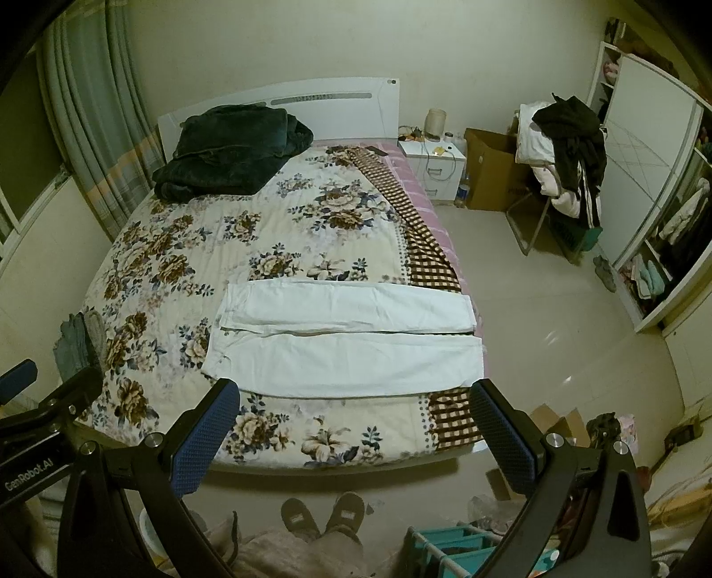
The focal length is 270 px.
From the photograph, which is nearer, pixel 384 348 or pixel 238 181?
pixel 384 348

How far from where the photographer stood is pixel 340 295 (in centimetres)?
89.6

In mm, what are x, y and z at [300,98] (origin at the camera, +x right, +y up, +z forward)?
(-380, 1390, 1466)

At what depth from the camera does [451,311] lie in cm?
84.6

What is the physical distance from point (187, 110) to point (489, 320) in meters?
2.514

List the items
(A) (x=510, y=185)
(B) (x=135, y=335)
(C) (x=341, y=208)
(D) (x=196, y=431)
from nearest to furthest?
(D) (x=196, y=431) → (B) (x=135, y=335) → (C) (x=341, y=208) → (A) (x=510, y=185)

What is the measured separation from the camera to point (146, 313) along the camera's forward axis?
84.0cm

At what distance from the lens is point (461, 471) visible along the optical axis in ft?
3.180

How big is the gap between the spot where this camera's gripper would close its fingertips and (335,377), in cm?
64.8

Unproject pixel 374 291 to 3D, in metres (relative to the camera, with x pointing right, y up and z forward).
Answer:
(0.061, 0.033, 0.901)

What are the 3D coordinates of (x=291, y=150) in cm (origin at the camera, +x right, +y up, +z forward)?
(-40.0, 94.5, 149.3)

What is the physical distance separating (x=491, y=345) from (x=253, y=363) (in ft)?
3.971

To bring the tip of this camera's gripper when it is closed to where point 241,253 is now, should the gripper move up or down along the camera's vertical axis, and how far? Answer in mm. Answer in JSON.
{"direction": "up", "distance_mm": 232}

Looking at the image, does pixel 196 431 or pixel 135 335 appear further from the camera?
pixel 135 335

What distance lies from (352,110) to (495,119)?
4.000 ft

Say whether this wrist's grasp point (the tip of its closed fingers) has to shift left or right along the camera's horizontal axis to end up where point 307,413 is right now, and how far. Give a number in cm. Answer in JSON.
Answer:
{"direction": "left", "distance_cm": 13.6}

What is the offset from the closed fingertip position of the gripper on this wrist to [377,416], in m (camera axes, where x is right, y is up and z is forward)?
(0.058, -0.282, 0.578)

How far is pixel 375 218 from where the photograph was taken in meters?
1.132

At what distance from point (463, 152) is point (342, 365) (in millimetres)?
1972

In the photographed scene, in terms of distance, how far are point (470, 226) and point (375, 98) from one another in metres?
1.193

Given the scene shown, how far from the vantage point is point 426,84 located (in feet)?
4.854

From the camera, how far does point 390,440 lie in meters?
0.671

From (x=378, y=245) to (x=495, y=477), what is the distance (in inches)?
45.84

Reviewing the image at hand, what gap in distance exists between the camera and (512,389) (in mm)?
1192

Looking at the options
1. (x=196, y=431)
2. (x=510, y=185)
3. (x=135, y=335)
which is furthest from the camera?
(x=510, y=185)

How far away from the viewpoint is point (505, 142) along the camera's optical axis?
6.104ft

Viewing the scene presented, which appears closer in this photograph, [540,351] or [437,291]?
[437,291]
